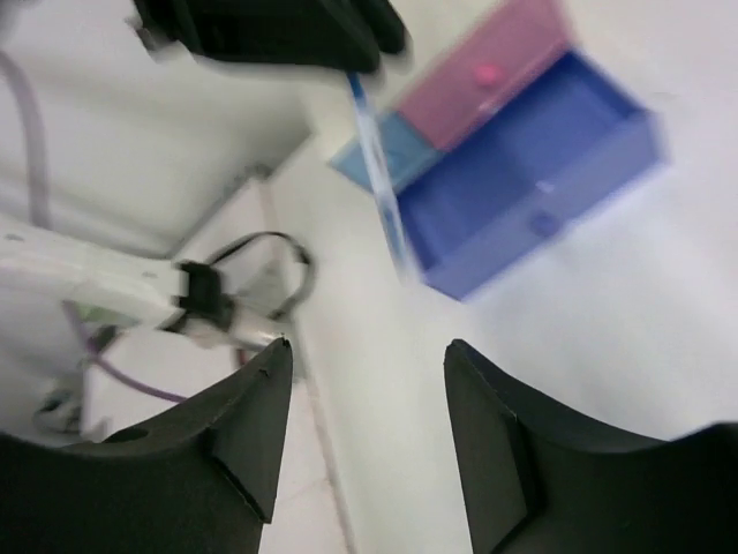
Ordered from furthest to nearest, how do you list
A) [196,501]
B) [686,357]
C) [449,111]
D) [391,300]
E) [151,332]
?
[151,332]
[391,300]
[449,111]
[686,357]
[196,501]

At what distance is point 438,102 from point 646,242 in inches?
8.43

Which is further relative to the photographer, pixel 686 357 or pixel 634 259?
pixel 634 259

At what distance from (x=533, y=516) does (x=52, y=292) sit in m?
0.499

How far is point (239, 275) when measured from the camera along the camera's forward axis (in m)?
0.725

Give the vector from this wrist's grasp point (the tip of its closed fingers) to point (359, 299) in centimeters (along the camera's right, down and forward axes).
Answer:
(-2.0, -0.1, 41.3)

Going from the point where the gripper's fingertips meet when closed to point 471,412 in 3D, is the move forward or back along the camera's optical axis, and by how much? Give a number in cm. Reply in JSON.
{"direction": "back", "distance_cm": 3.9}

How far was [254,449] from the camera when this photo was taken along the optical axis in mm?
98

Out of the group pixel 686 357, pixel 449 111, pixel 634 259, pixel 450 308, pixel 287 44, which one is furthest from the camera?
pixel 450 308

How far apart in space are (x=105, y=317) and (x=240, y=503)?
90.6cm

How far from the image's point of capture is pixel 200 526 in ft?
0.223

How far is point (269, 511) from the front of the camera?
111mm

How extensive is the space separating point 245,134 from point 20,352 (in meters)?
0.799

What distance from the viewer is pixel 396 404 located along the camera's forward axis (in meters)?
0.482

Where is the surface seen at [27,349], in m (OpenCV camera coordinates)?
(-0.833, 0.158, 1.066)

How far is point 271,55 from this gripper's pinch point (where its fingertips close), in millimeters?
128

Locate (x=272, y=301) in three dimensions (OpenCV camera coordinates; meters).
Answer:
(-0.150, 0.027, 0.652)

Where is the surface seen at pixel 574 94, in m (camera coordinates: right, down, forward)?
(0.201, -0.192, 0.457)

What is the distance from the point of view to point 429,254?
0.508m

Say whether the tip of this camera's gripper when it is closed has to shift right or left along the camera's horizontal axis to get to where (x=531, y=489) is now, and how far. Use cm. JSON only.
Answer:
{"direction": "right", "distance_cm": 2.7}

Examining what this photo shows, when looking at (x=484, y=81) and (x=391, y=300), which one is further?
(x=391, y=300)

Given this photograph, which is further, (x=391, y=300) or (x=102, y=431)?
(x=102, y=431)

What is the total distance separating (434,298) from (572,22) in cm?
33.6

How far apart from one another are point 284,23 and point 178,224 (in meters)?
0.823

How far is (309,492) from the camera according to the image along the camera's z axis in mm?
513

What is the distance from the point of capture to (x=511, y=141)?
1.604ft

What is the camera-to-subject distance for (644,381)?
348 millimetres
